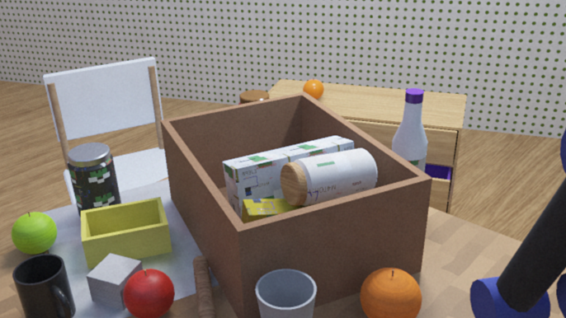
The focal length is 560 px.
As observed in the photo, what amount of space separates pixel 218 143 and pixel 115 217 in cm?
24.2

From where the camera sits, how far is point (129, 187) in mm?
2043

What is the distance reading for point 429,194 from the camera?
2.703ft

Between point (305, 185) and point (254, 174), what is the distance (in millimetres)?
99

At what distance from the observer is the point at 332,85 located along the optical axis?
2.253m

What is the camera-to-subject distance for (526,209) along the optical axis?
106.29 inches

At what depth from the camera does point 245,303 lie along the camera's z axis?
0.758 meters

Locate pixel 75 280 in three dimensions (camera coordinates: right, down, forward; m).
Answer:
(-0.335, 0.196, 0.881)

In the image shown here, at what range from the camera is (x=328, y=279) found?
808mm

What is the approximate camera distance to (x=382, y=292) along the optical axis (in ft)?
2.455

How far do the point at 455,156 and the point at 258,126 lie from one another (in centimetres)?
102.4

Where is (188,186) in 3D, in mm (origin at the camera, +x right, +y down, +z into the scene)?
(-157, 46, 920)

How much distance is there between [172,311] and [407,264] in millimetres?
365

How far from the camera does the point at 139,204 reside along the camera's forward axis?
0.985 m

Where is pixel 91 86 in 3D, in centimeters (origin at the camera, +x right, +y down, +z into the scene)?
(-72.8, -27.8, 209.2)

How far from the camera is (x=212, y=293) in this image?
2.703 feet
